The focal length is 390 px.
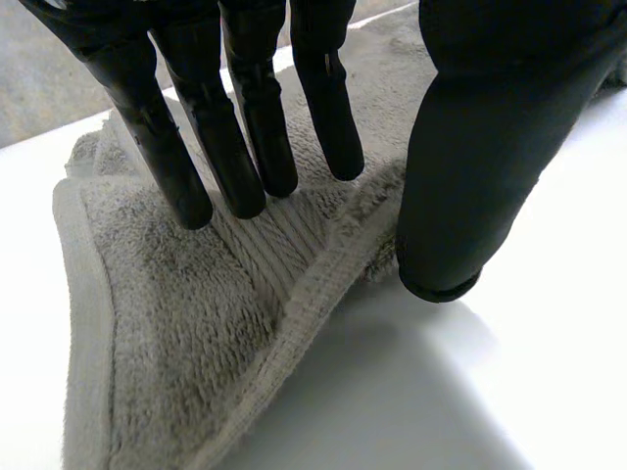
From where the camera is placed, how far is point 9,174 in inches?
20.17

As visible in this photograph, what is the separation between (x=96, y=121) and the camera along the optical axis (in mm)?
615

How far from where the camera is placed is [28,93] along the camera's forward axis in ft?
1.967

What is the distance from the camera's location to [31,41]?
1.875 ft
